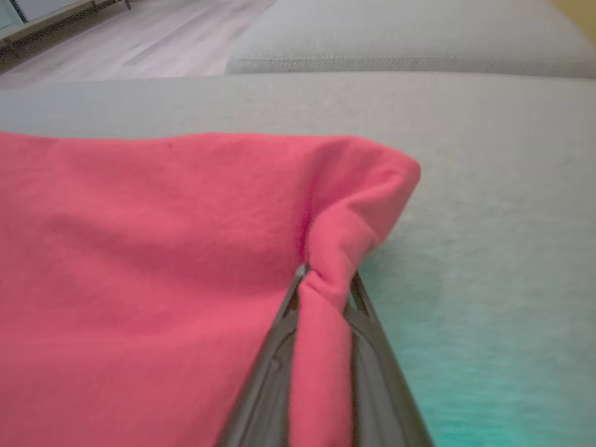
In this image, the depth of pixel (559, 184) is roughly 14.1 cm.
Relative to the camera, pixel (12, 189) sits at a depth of 11.9 cm.
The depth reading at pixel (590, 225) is 12.1 cm.
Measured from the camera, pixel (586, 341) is 8.9 cm away.
